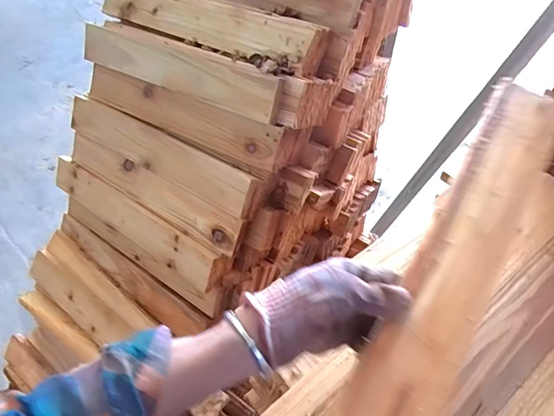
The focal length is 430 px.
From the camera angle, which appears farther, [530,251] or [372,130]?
[372,130]

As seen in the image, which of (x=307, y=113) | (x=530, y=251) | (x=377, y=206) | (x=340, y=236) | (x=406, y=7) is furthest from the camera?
(x=377, y=206)

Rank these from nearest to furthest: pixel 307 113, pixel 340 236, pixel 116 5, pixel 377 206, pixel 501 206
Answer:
pixel 501 206
pixel 307 113
pixel 116 5
pixel 340 236
pixel 377 206

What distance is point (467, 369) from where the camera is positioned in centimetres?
42.9

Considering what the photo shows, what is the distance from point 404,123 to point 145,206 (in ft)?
5.82

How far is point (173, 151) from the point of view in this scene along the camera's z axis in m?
0.80

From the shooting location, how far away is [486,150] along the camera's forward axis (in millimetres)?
450

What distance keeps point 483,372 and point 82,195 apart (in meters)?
0.82

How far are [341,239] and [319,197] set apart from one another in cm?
32.8

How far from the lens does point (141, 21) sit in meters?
0.84

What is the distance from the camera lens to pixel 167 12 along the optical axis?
803mm

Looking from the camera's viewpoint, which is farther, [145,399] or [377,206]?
[377,206]

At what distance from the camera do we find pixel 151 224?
0.81 metres

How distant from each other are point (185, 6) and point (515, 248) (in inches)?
26.13

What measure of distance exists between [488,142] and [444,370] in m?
0.24

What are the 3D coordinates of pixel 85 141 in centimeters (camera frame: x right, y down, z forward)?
(-40.3, -13.8, 88.3)

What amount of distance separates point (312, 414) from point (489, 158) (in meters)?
0.31

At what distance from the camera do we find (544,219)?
0.55 metres

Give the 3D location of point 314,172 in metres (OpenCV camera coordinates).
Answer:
(0.063, -0.060, 0.746)

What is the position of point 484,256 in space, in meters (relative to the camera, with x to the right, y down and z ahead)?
(0.185, 0.044, 0.395)

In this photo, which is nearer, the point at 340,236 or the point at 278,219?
the point at 278,219

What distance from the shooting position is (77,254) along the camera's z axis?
3.165ft

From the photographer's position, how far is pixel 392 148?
2305 millimetres
